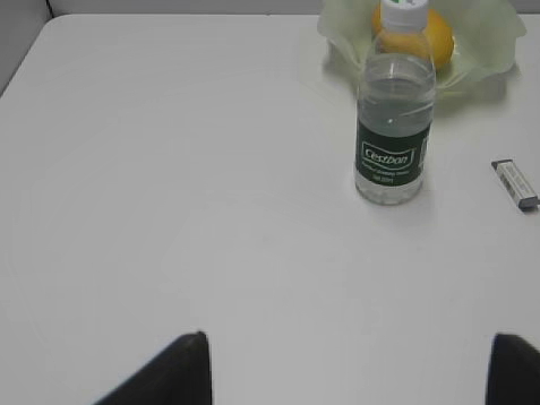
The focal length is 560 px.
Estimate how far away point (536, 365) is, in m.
0.100
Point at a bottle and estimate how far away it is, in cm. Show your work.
Position in the image: (396, 91)
Endpoints: (358, 92), (433, 98)
Apparent size = √((433 − 358)² + (98 − 92)²) = 75 px
Real size ≈ 5.6 cm
Depth = focal length × real size / apparent size = 560 × 5.6 / 75 = 41.8 cm
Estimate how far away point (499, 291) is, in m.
0.420
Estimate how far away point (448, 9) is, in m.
0.630
